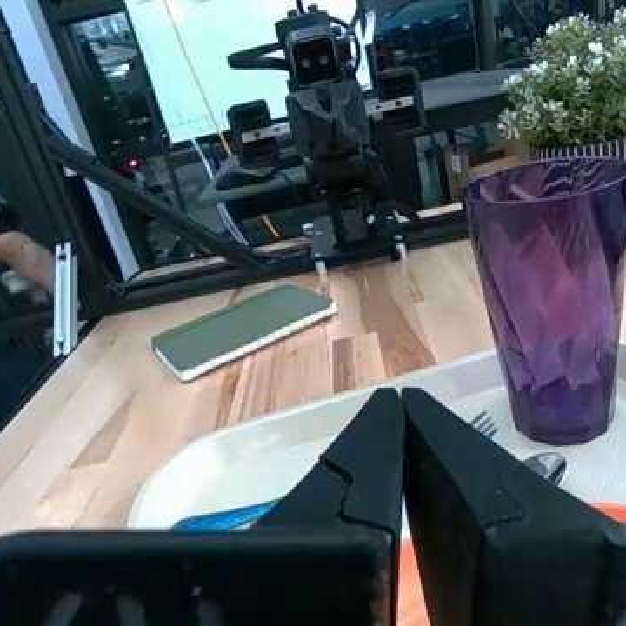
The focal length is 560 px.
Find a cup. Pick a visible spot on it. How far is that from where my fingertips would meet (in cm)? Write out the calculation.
Where the fingertips would meet: pixel (410, 409), depth: about 10.9 cm
Cup: pixel (546, 207), depth: about 27.8 cm
Ahead = object depth - fingertip depth = 27.8 - 10.9 = 16.9 cm
Right of the fingertips: about 8.4 cm
Down from the fingertips: about -7.1 cm
Total distance = sqrt(ahead^2 + right^2 + down^2) = sqrt(16.9^2 + 8.4^2 + (-7.1)^2) = 20.2 cm
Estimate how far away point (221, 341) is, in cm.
58.7
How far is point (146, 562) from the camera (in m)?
0.034
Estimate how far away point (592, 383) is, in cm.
33.1
